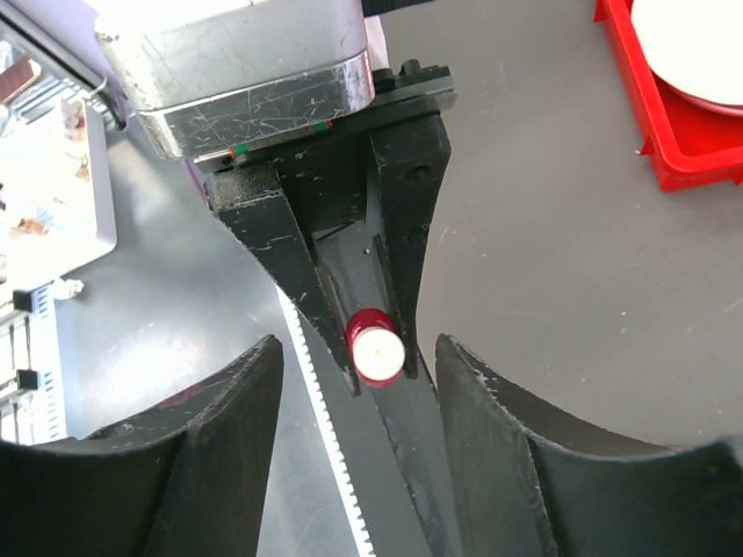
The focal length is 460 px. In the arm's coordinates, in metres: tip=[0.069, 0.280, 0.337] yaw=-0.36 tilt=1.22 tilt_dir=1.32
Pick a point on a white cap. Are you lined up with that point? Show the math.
White cap: at (377, 347)
Going straight down, the gripper lands at: (368, 349)
Gap right in the picture: about 0.003 m
Gap up in the picture: about 0.000 m
Picture right, in the arm's axes = (cos(yaw), sin(yaw)) = (cos(-0.36), sin(-0.36)) = (0.936, -0.352)
Picture up, in the arm's axes = (-sin(yaw), cos(yaw)) = (0.352, 0.936)
Move = gap right * picture right + gap up * picture up = 0.003 * (0.936, -0.352) + 0.000 * (0.352, 0.936) = (0.003, -0.001) m
Goal = tip + move = (0.069, 0.280) + (0.003, -0.001) = (0.072, 0.279) m
Length of the move = sqrt(0.003^2 + (-0.001)^2) = 0.003 m
Lined up (within 0.02 m)? 0.003 < 0.02, so yes
